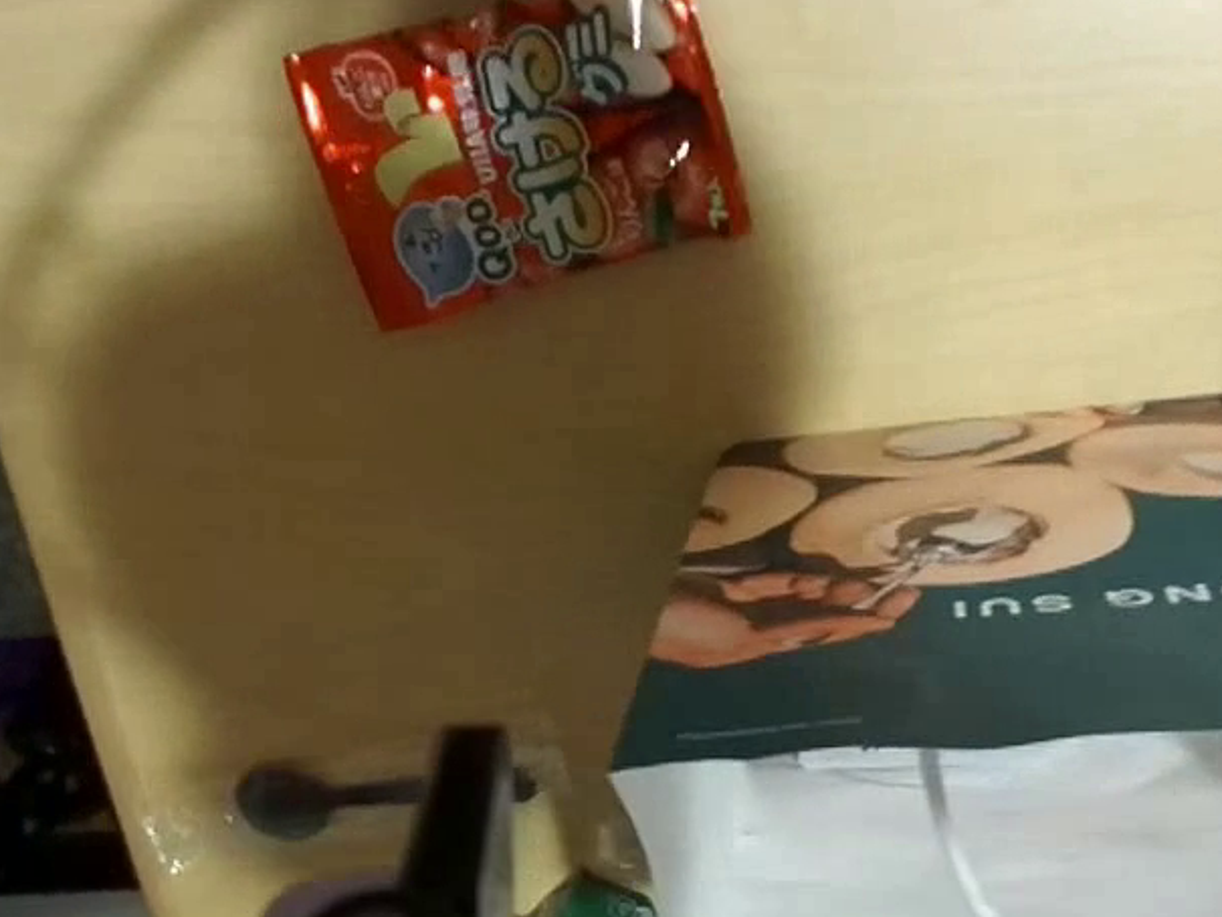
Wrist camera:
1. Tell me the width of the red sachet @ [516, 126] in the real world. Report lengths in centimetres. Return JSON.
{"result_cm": 9.0}
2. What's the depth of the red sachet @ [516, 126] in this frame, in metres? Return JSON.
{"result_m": 0.512}
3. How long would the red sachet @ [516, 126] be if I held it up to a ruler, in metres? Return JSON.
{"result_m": 0.145}
